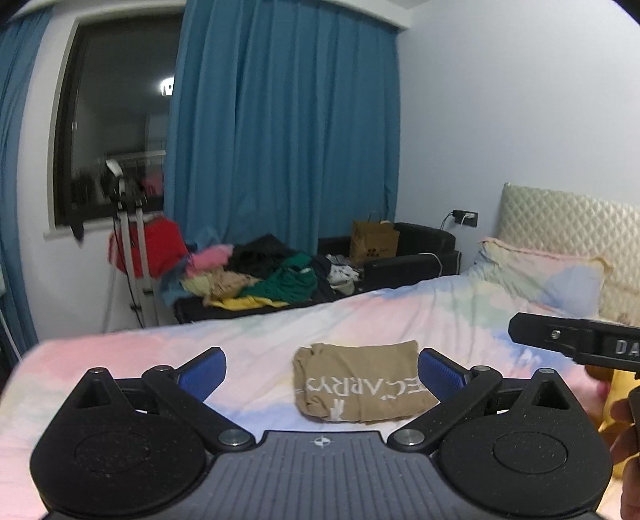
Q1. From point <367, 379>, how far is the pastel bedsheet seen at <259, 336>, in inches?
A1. 12.3 in

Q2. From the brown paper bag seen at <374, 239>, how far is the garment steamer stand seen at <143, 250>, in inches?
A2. 52.4 in

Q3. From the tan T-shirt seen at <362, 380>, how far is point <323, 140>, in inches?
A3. 65.0 in

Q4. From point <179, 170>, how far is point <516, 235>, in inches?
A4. 71.6 in

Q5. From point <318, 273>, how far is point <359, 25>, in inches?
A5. 73.6 in

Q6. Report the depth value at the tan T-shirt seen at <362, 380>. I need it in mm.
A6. 525 mm

